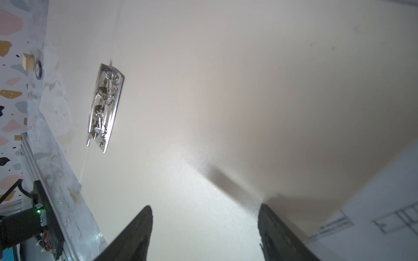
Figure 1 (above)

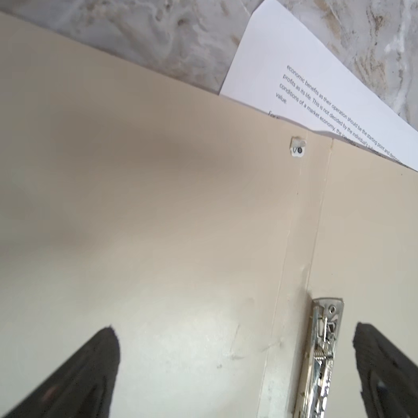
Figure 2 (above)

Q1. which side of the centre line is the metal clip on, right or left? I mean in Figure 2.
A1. Right

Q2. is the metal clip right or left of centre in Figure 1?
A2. Left

